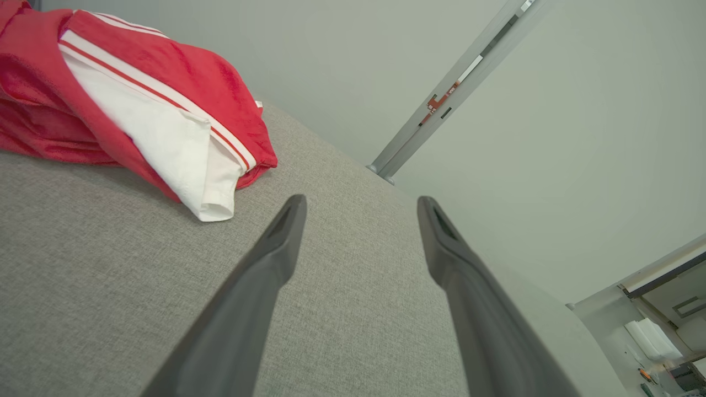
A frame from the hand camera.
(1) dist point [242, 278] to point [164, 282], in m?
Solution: 0.149
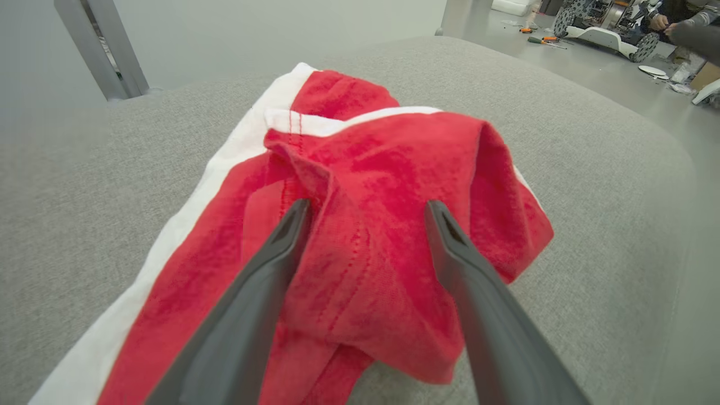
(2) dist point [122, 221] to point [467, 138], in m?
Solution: 0.198
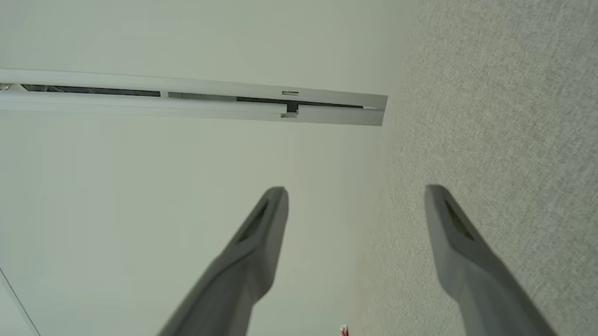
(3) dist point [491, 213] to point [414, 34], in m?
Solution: 0.207
